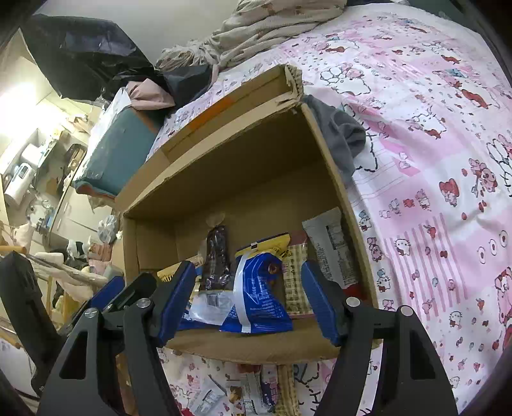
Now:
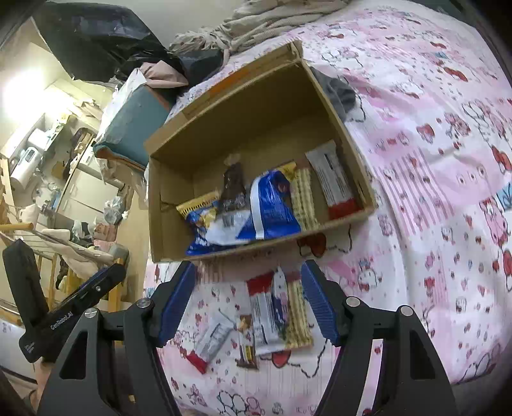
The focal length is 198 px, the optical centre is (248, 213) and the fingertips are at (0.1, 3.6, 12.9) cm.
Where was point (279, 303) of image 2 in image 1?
[268, 387]
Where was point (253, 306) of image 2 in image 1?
[243, 383]
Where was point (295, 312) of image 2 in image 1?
[285, 393]
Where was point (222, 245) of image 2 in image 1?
[207, 324]
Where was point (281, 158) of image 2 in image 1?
[273, 229]
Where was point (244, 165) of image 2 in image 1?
[229, 228]
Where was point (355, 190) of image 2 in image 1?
[359, 277]
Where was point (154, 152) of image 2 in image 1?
[127, 211]
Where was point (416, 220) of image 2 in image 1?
[425, 307]
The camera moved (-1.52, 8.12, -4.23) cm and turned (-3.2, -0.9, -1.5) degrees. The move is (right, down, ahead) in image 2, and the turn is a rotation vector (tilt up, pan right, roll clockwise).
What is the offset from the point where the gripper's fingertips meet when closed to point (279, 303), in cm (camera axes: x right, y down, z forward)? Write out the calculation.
Same point in image 1: (268, 387)
Lens distortion: too large to triangulate
Depth ≈ 20.4 cm
Right of the camera ≈ 3.5 cm
Down from the camera ≈ 10.2 cm
From the fingertips = (right, down, depth) - fingertips = (3.5, 10.2, 20.4) - (0.1, 3.6, 12.9) = (3.4, 6.6, 7.5) cm
Would the fingertips close on that exact spot? no
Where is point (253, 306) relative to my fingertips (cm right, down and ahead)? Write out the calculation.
Same point in image 1: (243, 383)
Lens distortion: too large to triangulate
Depth ≈ 23.2 cm
Right of the camera ≈ 0.7 cm
Down from the camera ≈ 11.9 cm
From the fingertips = (right, down, depth) - fingertips = (0.7, 11.9, 23.2) - (0.1, 3.6, 12.9) = (0.6, 8.3, 10.3) cm
Would the fingertips close on that exact spot? no
